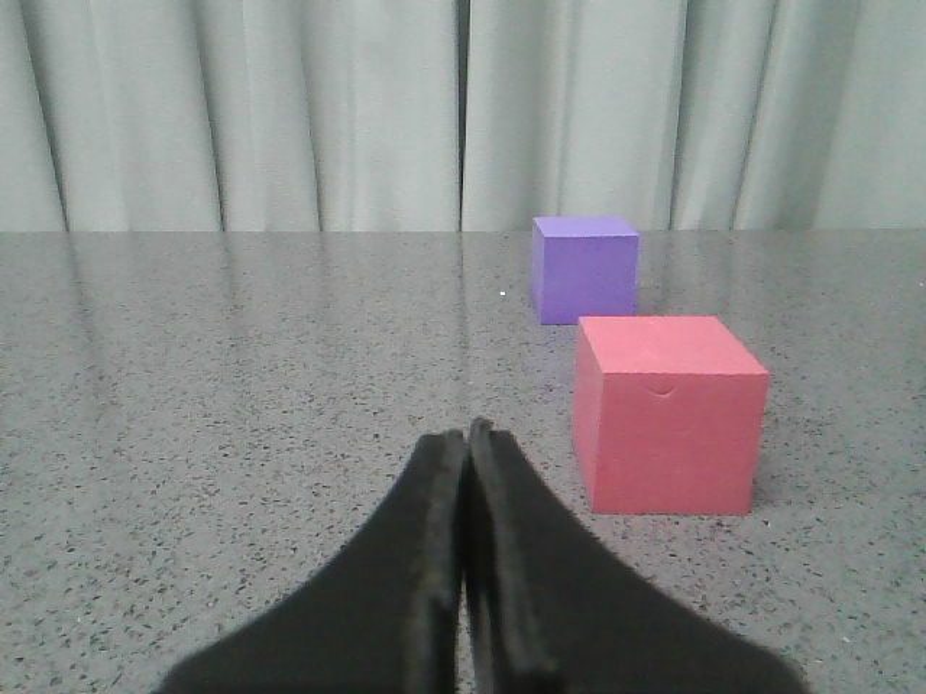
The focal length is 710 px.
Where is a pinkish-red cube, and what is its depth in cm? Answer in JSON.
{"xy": [670, 389], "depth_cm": 25.6}
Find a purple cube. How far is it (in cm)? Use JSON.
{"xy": [583, 253], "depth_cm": 44.9}
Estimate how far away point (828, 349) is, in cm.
42.7
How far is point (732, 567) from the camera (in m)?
0.25
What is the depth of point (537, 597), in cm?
7.0
